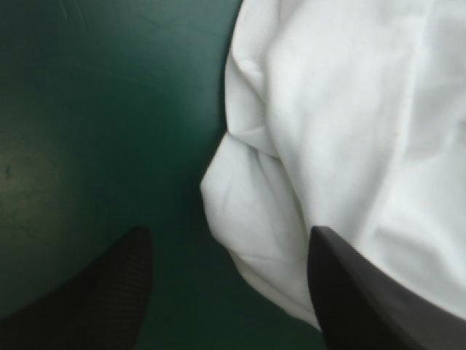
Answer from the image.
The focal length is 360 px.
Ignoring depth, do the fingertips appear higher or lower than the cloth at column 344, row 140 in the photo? lower
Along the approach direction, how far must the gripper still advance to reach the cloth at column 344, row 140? 29 millimeters
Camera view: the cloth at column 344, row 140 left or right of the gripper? right
